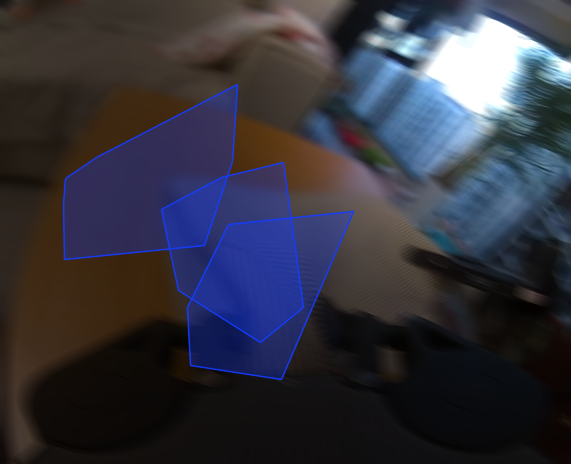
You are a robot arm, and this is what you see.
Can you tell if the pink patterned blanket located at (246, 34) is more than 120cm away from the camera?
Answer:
nope
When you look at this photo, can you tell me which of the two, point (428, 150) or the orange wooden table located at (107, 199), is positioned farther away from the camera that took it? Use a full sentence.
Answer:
When point (428, 150) and the orange wooden table located at (107, 199) are compared by camera distance, the farther is point (428, 150).
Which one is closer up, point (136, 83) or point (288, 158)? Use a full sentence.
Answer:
Of the two, point (136, 83) and point (288, 158), the one nearest the camera is point (288, 158).
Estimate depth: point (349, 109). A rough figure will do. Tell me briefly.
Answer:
The picture puts point (349, 109) at a depth of 309cm.
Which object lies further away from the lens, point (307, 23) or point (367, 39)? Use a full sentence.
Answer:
Of point (307, 23) and point (367, 39), the more remote from the camera is point (367, 39).
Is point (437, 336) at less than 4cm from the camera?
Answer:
nope
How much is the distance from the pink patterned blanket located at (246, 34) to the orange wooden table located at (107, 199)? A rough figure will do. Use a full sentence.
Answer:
Between the pink patterned blanket located at (246, 34) and the orange wooden table located at (107, 199), the distance is 70cm.
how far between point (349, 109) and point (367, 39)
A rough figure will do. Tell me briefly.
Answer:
Going straight from point (349, 109) to point (367, 39) covers 222cm.
